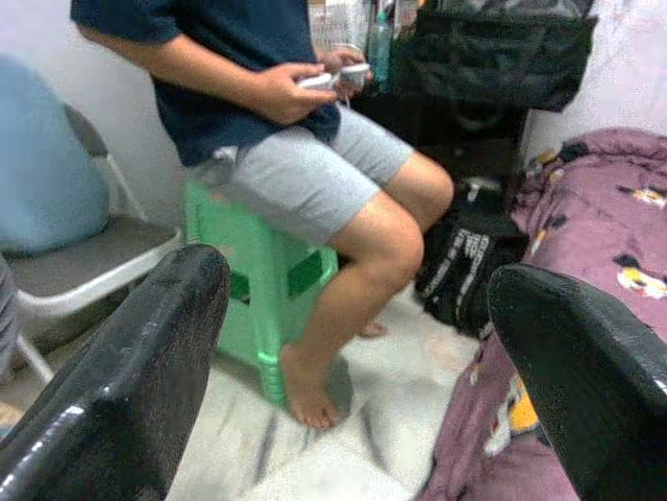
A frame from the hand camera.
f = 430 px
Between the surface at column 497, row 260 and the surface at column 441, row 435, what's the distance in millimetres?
509 mm.
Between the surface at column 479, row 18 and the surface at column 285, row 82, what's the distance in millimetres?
618 mm.
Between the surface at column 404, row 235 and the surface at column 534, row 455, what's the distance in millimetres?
356 mm.
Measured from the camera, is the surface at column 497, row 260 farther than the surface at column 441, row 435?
Yep.
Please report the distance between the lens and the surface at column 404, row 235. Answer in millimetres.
697 mm.
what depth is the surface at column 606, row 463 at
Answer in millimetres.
66 mm.
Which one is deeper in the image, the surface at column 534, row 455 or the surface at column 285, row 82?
The surface at column 285, row 82.
